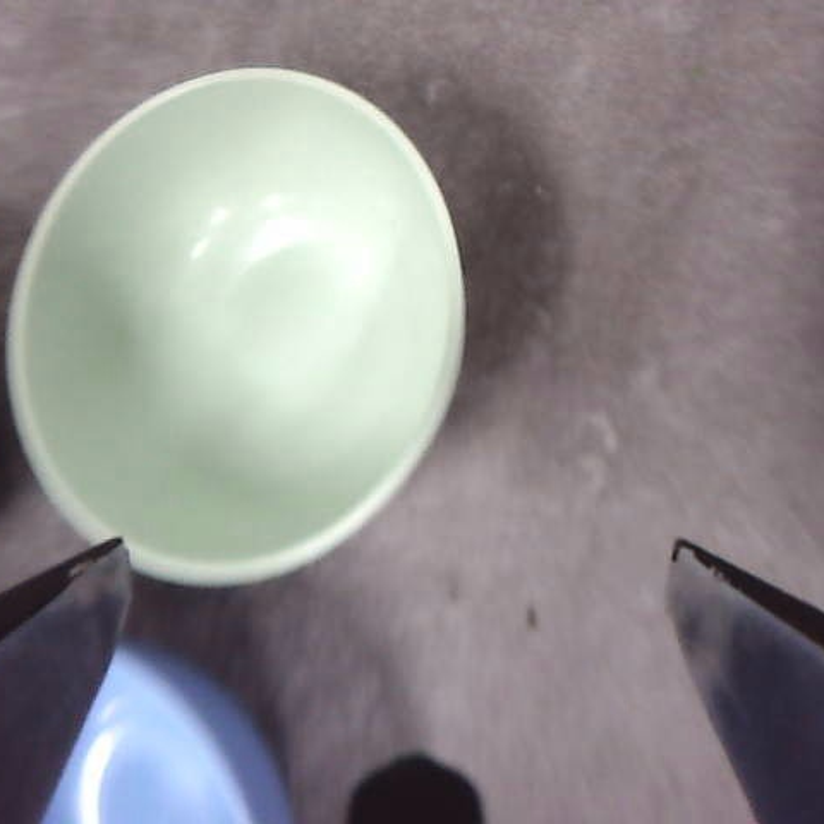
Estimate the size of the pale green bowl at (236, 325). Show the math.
Actual size ≈ 13.9 cm
Edges: (236, 71), (236, 581)
Apparent size = 581 - 71 = 510 px
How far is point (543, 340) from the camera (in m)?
0.24
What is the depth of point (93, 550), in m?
0.12
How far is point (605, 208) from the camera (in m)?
0.23
